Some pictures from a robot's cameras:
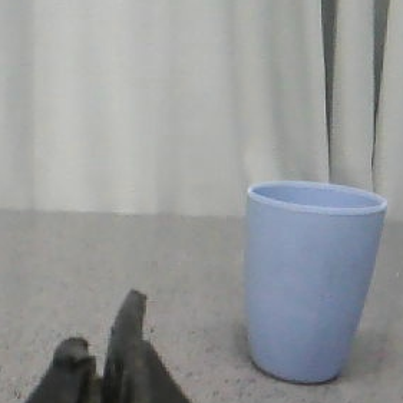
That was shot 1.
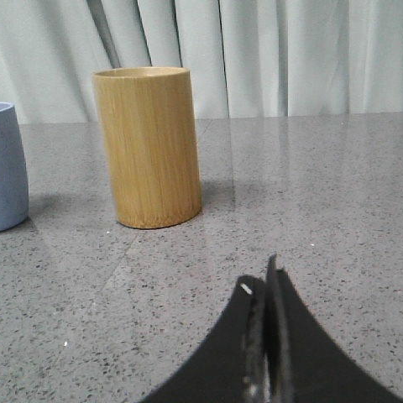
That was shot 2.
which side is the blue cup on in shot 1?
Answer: right
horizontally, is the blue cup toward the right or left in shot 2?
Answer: left
